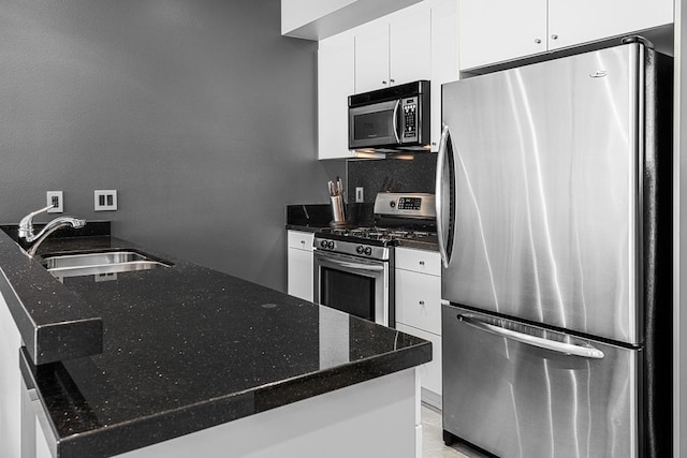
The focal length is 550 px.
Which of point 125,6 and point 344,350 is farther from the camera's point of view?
point 125,6

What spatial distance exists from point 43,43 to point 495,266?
8.51 ft

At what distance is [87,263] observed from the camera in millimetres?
2529

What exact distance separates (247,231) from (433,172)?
1292 millimetres

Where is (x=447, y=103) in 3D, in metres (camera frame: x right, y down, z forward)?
(0.45, -0.54, 2.40)

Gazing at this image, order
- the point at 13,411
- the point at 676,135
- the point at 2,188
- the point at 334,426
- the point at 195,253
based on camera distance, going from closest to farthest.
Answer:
the point at 334,426
the point at 13,411
the point at 676,135
the point at 2,188
the point at 195,253

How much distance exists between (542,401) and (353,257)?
1445 millimetres

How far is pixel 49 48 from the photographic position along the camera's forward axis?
2.98 metres

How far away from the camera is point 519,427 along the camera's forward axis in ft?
7.13

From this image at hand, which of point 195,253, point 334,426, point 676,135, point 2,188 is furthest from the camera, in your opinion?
point 195,253

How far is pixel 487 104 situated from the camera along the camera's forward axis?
222 centimetres

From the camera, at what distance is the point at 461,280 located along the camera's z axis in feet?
7.82

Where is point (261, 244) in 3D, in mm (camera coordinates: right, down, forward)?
(-565, 103, 3816)

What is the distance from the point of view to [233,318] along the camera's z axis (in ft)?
4.09

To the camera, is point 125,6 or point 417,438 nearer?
point 417,438

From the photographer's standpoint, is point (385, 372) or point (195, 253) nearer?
point (385, 372)

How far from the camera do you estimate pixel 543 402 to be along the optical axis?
6.82ft

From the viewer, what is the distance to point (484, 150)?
225cm

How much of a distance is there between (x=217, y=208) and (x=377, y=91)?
49.6 inches

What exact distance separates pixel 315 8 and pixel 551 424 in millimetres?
2693

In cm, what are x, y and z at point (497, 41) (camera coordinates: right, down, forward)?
(65, -79, 233)

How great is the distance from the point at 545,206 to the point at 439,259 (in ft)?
2.62

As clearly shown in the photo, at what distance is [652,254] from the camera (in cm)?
182
